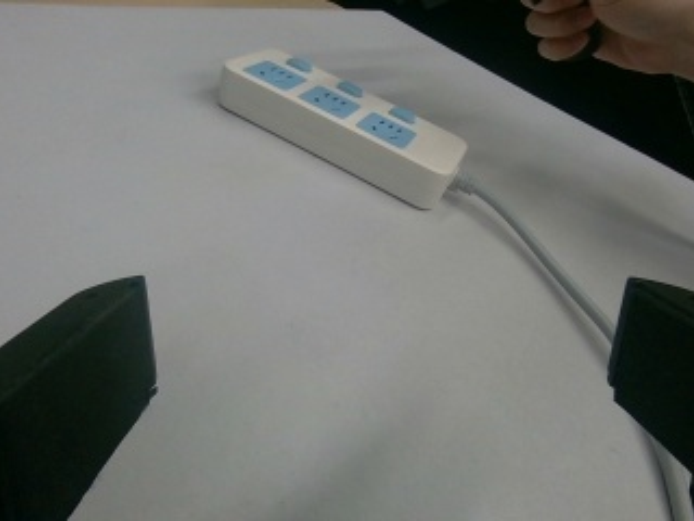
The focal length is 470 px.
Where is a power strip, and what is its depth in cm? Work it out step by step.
Location: (358, 131)
Opposite edges: (226, 61), (451, 178)
Size in pixels = sqrt((451 - 226)^2 + (178 - 61)^2) = 254 px
True size: about 16.6 cm
Depth = focal length * true size / size in pixels = 470 * 16.6 / 254 = 30.7 cm
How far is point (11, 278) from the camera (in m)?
0.18
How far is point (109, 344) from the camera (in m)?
0.07
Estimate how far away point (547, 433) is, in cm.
20.1
